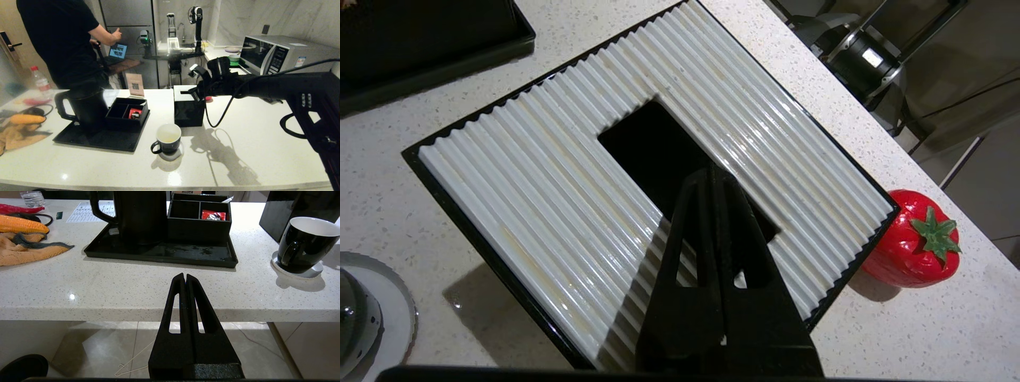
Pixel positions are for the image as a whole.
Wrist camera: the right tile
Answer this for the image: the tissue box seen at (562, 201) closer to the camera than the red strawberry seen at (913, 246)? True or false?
True.

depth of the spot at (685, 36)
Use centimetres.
It's about 14.4 cm away.

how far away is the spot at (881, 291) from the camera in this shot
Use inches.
Depth: 11.7 in.

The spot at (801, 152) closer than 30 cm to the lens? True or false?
True.

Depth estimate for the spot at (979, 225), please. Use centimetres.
Around 63.1 cm.

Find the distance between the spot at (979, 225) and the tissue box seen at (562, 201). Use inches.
roughly 31.1 in

